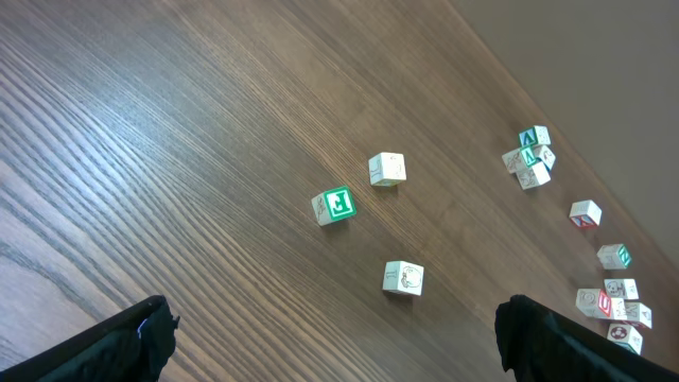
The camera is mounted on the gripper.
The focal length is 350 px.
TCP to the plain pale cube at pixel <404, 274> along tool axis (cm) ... 20.6
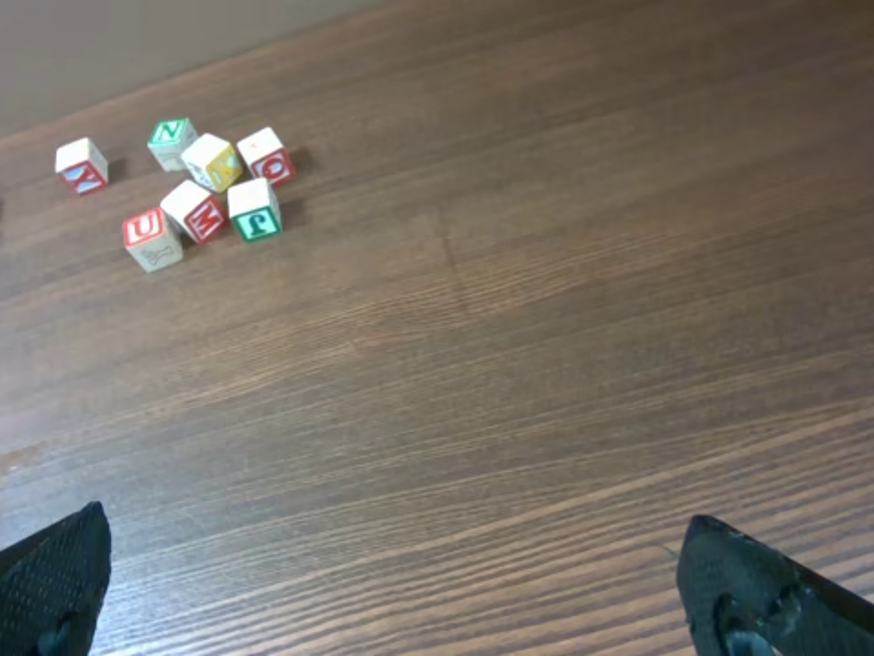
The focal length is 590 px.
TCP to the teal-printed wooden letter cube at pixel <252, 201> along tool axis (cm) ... 34.6
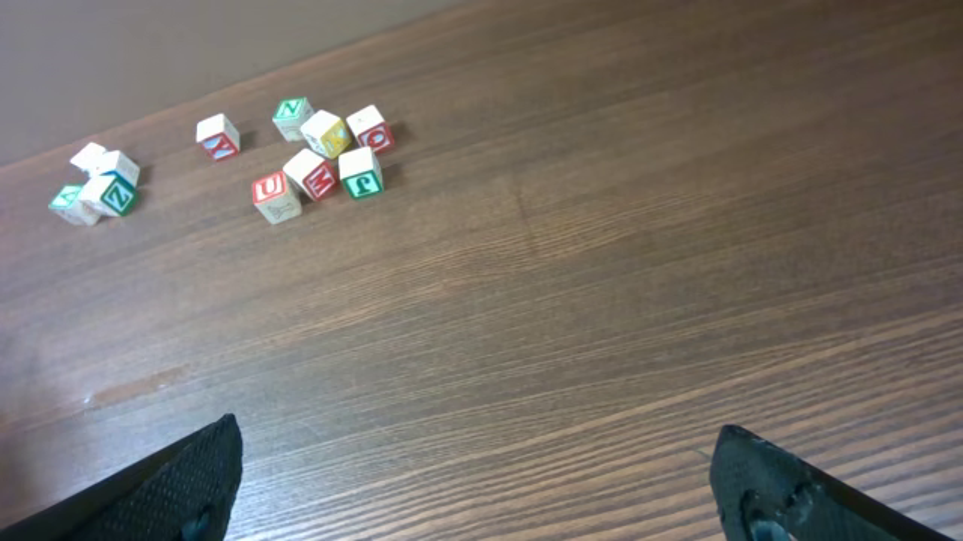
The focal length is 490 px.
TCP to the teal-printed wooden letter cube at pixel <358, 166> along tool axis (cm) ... 34.6
